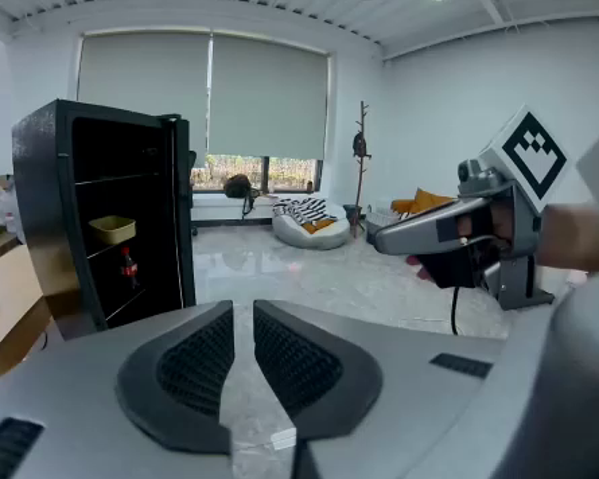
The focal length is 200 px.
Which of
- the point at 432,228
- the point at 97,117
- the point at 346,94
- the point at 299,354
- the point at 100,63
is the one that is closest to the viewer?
the point at 299,354

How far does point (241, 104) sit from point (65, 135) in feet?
8.005

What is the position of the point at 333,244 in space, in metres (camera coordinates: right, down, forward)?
(0.375, 0.055, 2.338)

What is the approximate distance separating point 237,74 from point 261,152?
3.489 ft

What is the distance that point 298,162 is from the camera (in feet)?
9.591

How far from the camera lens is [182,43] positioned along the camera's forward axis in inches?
56.01

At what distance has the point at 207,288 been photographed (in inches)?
51.73

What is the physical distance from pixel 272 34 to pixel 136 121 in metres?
2.787

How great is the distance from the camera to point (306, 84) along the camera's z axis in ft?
7.833

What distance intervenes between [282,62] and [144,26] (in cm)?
184.0

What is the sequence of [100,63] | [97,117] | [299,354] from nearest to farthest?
[299,354] < [97,117] < [100,63]

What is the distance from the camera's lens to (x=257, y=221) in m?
2.616

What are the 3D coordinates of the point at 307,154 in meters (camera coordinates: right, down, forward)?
(0.154, -1.230, 2.820)

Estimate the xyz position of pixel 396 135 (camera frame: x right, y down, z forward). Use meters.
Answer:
(1.629, -1.585, 2.980)

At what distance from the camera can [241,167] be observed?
8.216ft

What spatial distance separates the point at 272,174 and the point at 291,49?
1.835 meters

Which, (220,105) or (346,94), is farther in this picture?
(346,94)

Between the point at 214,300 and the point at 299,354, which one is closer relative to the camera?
the point at 299,354

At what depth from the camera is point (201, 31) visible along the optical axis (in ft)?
4.724

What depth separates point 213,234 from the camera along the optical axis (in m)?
2.160

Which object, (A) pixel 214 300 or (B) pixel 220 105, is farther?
(B) pixel 220 105

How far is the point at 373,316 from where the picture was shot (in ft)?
4.497

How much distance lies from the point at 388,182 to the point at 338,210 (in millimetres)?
1240
